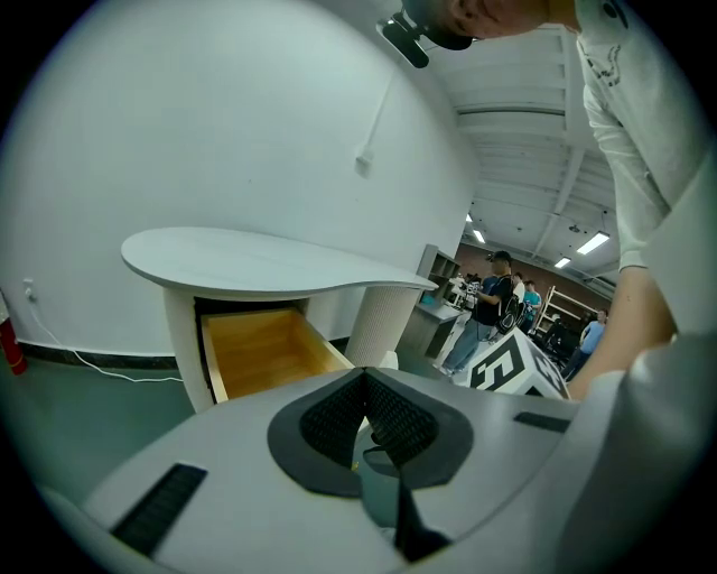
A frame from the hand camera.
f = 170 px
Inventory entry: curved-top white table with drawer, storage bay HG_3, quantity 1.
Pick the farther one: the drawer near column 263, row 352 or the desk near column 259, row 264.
drawer
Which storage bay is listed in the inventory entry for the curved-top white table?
HG_3
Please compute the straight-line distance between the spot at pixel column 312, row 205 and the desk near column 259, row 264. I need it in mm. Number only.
635
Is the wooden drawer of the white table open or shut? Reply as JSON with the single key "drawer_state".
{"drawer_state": "open"}
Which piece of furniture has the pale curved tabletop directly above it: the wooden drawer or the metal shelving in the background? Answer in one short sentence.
The wooden drawer is under the pale curved tabletop.
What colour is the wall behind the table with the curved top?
White
